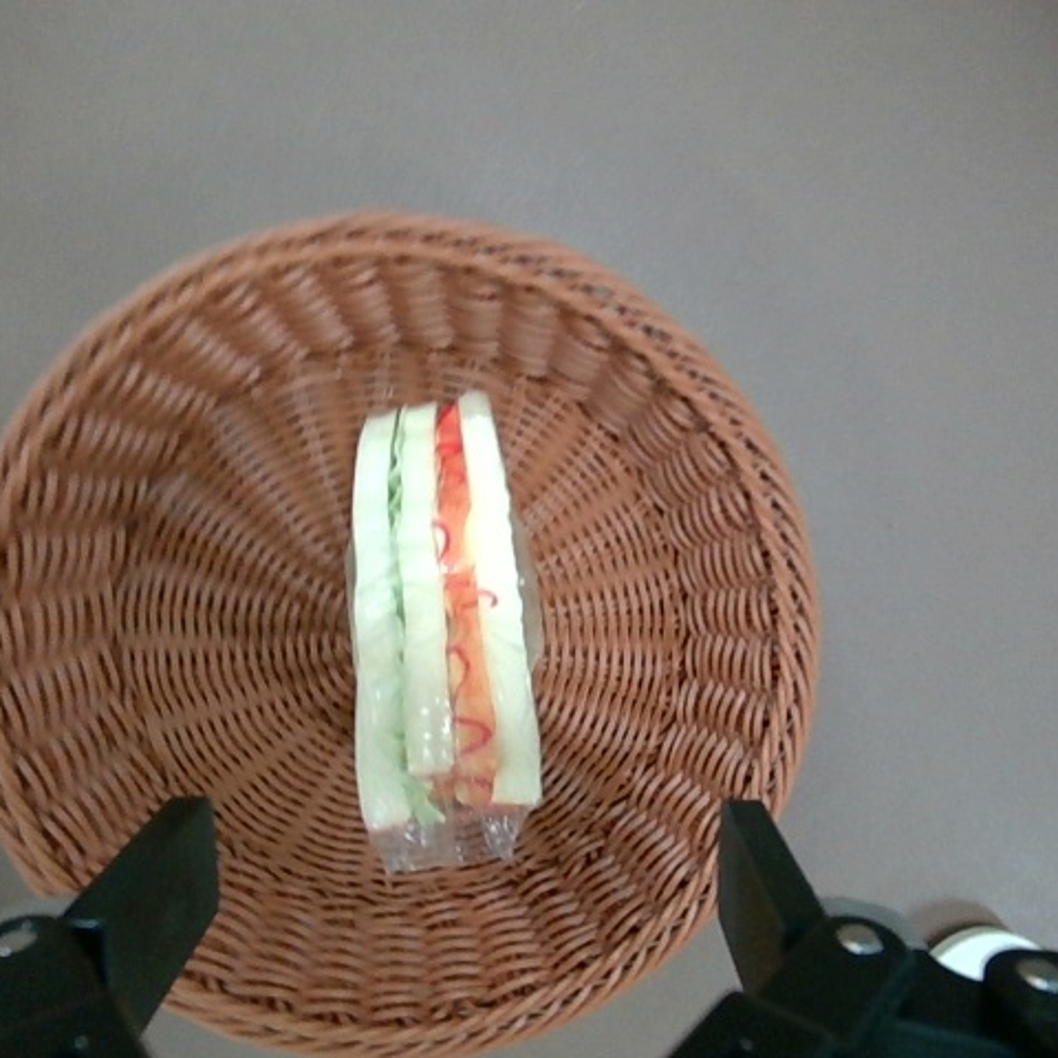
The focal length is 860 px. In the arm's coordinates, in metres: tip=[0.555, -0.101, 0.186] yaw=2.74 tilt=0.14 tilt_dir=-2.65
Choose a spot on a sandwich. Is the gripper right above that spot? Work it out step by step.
Sandwich: at (444, 627)
Spot straight below the gripper: (468, 726)
Offset right in the picture ≈ -0.007 m
Offset up in the picture ≈ 0.024 m
Picture right, in the arm's axes = (cos(yaw), sin(yaw)) = (cos(2.74), sin(2.74)) = (-0.920, 0.391)
Picture up, in the arm's axes = (-sin(yaw), cos(yaw)) = (-0.391, -0.920)
Move = offset right × picture right + offset up × picture up = -0.007 × (-0.920, 0.391) + 0.024 × (-0.391, -0.920) = (-0.003, -0.025) m
New position = tip + move = (0.555, -0.101) + (-0.003, -0.025) = (0.552, -0.126) m
Length of the move = √((-0.003)² + (-0.025)²) = 0.025 m
Lined up (within 0.02 m)? 0.025 ≥ 0.02, so no
